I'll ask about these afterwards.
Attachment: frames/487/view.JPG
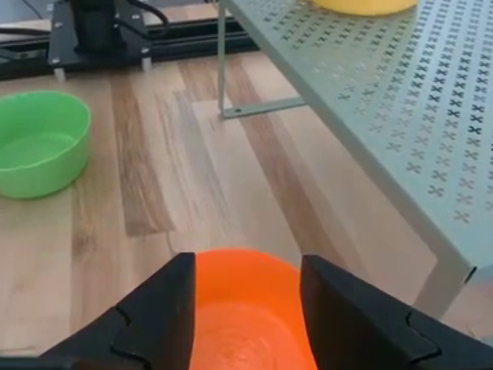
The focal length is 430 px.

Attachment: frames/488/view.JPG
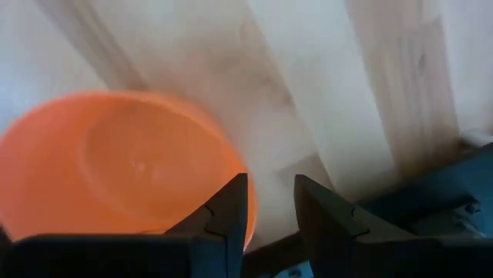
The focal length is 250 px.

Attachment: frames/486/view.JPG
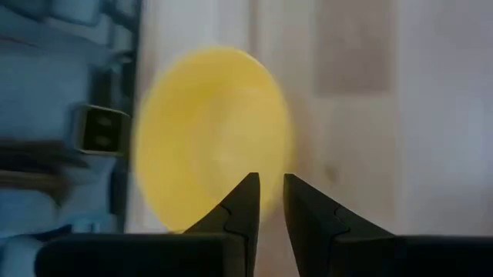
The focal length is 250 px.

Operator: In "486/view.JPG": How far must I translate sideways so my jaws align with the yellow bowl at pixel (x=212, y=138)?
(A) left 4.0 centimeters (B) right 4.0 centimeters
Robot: (A)
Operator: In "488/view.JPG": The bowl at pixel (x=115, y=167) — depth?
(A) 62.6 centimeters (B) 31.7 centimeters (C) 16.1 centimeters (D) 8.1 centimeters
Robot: (C)
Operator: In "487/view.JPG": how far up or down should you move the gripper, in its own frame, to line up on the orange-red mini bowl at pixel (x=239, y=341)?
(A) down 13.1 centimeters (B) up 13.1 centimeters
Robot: (A)
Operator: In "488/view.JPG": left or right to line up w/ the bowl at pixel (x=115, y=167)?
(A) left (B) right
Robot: (A)
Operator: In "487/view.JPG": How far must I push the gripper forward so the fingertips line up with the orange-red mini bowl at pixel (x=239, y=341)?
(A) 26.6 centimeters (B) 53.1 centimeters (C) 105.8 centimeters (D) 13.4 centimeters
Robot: (D)
